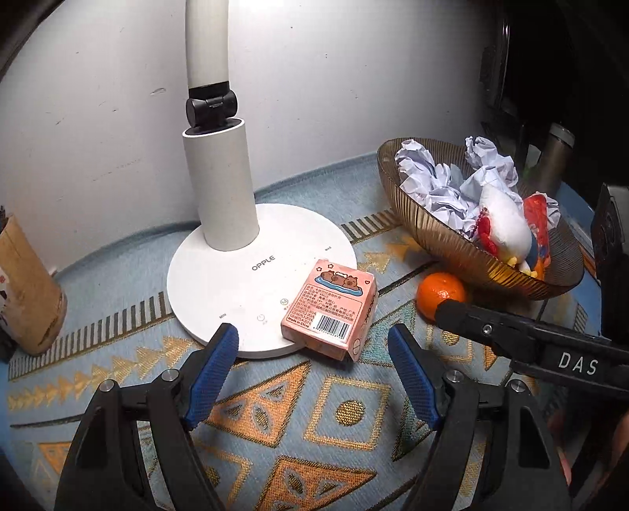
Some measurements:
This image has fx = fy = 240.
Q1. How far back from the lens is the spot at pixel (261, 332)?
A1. 14.6 cm

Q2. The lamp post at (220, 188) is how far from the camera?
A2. 15.6 cm

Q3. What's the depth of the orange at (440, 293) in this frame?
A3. 15.6 cm

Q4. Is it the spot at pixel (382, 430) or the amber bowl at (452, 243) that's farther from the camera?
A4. the amber bowl at (452, 243)

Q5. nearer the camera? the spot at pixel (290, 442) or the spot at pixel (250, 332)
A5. the spot at pixel (290, 442)

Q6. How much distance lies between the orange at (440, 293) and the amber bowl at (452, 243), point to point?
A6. 3.7 cm

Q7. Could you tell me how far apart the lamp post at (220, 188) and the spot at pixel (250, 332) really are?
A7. 10.0 cm

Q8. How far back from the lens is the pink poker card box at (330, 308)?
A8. 13.6 cm

